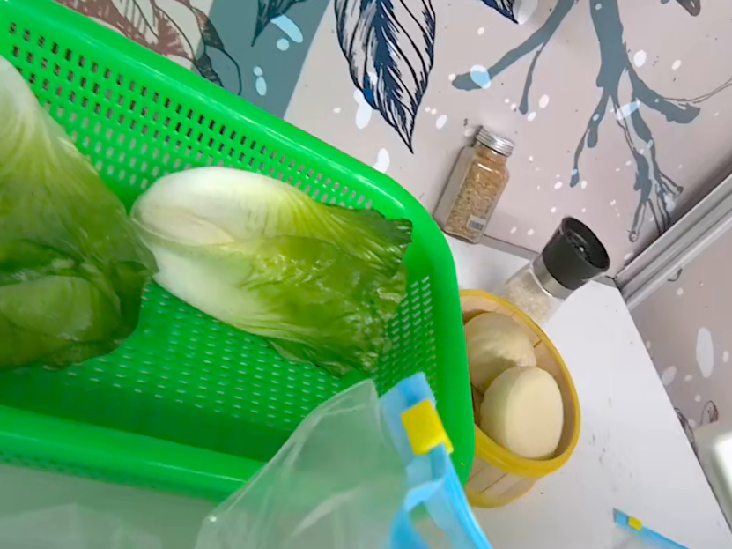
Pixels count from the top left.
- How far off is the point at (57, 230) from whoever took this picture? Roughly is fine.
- 311 mm.
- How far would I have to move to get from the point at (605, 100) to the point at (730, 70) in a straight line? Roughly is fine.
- 159 mm.
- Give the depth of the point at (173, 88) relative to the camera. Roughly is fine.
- 434 mm.
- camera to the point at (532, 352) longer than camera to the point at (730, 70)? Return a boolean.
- False
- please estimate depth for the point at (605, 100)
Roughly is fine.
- 668 mm.
